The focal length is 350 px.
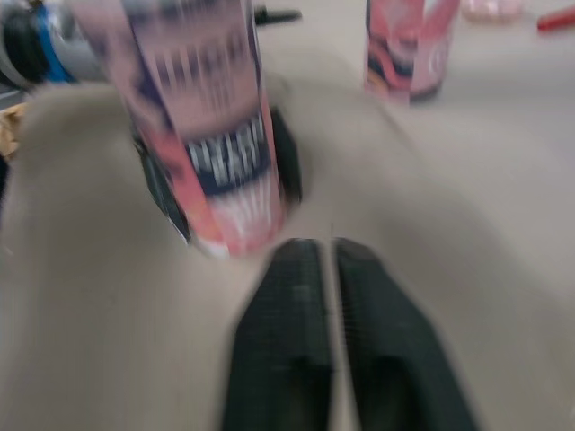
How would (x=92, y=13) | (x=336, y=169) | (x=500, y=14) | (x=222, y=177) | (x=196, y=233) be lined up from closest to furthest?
1. (x=92, y=13)
2. (x=222, y=177)
3. (x=196, y=233)
4. (x=336, y=169)
5. (x=500, y=14)

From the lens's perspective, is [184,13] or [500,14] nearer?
[184,13]

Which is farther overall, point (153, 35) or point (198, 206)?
point (198, 206)

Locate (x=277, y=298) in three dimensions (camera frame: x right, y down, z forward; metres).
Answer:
(-0.002, 0.015, 0.066)

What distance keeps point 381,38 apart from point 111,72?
213 mm

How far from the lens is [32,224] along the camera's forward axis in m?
0.265

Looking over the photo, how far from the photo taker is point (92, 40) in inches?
4.76

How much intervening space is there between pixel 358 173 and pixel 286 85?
144 millimetres

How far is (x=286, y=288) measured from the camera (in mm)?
69

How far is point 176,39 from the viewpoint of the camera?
4.63 inches

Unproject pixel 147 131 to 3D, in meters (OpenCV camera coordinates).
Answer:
(-0.059, -0.037, 0.148)

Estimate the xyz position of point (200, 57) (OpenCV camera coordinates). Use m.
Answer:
(-0.031, -0.057, 0.125)

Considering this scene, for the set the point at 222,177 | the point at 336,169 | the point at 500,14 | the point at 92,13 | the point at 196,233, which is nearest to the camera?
the point at 92,13

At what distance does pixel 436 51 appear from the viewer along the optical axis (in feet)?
0.833

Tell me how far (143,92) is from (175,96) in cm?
1.2

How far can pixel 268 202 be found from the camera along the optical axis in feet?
0.656

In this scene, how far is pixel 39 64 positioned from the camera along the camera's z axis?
0.284m

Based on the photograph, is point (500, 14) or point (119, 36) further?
point (500, 14)

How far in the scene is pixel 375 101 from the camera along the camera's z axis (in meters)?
0.315

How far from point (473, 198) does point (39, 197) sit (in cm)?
33.0

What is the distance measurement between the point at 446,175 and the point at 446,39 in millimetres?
99

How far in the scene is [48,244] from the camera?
0.249 meters

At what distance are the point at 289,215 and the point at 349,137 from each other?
0.093 meters
